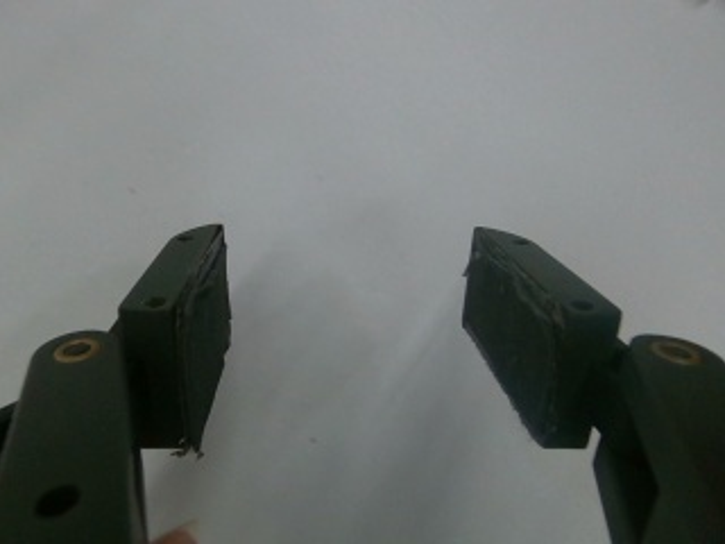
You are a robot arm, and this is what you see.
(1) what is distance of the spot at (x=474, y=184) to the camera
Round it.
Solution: The spot at (x=474, y=184) has a depth from the camera of 15 cm.
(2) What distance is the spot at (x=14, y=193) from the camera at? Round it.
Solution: Measured from the camera, the spot at (x=14, y=193) is 12 cm away.
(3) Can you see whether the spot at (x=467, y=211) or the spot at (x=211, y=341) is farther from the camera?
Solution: Of the pair the spot at (x=467, y=211) and the spot at (x=211, y=341), the one farther out is the spot at (x=467, y=211).
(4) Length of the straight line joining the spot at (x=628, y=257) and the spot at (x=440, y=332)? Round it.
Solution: The distance from the spot at (x=628, y=257) to the spot at (x=440, y=332) is 6 cm.
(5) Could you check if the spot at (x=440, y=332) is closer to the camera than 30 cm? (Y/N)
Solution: Y
